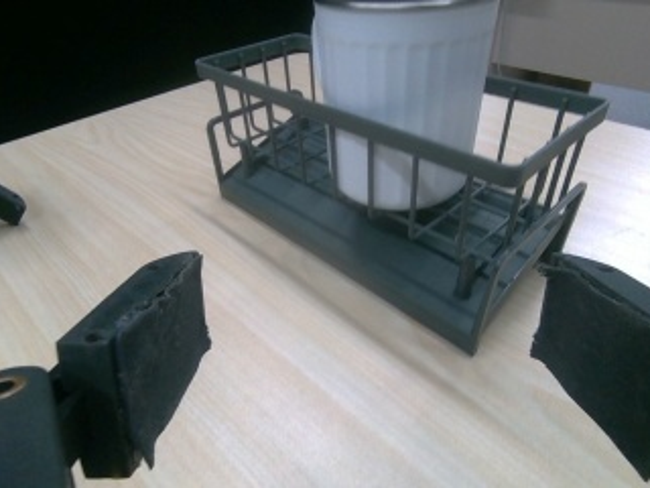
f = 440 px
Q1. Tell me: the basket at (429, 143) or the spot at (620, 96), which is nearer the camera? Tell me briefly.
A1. It's the basket at (429, 143).

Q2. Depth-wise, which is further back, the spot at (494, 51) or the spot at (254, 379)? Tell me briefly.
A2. The spot at (494, 51) is the more distant one.

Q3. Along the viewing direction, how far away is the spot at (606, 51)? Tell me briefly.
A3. 139.9cm.

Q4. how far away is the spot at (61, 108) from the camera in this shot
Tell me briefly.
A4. Depth: 84.0cm.

